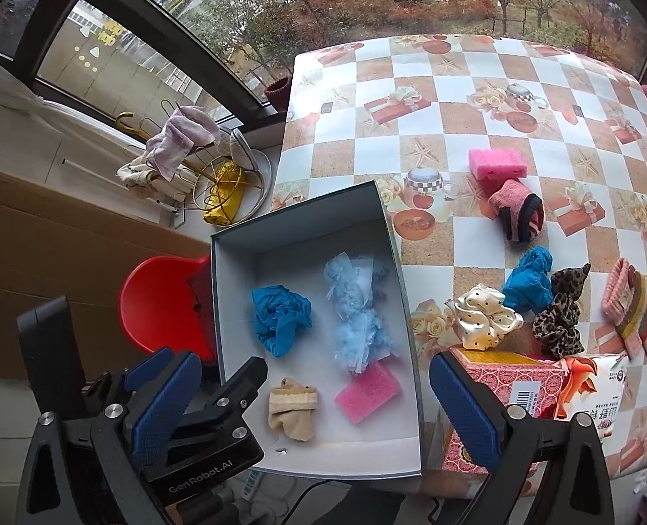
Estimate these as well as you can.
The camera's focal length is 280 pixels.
Q1. How far is the surface at 535,159 located from the surface at 315,488?
A) 45.5 inches
B) 32.4 inches
C) 64.0 inches
A1. A

Q2. Distance from camera to the surface at 315,488: does it exceed 60 inches?
A) No
B) Yes
A2. A

Q3. Is the surface at 535,159 farther from the camera than the surface at 249,485?
A) Yes
B) No
A3. B

Q4. depth of the surface at 501,330
A) 13.3 inches
B) 8.9 inches
C) 19.9 inches
D) 29.8 inches
A4. B

Q5. Compare the depth of the surface at 484,264 and the surface at 523,268. Which is farther?
A) the surface at 484,264
B) the surface at 523,268
A5. A

